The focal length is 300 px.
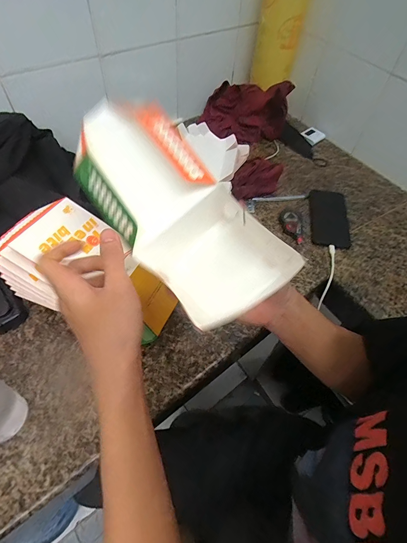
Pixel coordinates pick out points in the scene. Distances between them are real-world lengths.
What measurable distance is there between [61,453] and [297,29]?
1002 mm

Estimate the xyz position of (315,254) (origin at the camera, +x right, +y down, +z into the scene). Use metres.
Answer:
(0.225, -0.034, 0.598)

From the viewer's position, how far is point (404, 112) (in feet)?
2.477

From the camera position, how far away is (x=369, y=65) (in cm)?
66.2

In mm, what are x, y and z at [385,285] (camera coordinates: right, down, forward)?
(339, 26, 554)

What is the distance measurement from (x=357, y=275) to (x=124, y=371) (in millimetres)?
487

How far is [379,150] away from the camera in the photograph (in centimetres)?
100.8

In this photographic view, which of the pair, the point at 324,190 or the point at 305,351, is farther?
the point at 324,190

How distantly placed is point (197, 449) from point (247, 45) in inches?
38.95

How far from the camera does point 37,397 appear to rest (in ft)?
1.348

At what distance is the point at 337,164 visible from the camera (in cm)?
76.5

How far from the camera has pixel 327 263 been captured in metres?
0.586

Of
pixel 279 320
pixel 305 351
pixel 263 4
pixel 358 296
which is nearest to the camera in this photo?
pixel 279 320

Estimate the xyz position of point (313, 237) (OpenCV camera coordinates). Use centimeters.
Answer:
(22.9, -7.0, 61.9)

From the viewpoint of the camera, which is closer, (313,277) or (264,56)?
(313,277)

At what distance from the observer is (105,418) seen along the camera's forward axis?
9.05 inches

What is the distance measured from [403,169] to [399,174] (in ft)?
0.146

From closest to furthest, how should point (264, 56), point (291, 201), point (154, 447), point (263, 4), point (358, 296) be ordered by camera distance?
point (154, 447) → point (358, 296) → point (291, 201) → point (263, 4) → point (264, 56)

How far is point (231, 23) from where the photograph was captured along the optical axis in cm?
86.7

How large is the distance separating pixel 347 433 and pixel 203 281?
0.228 m

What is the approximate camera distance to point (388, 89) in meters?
0.702

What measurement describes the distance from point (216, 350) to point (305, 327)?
155mm

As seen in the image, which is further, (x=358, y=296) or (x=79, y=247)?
(x=358, y=296)
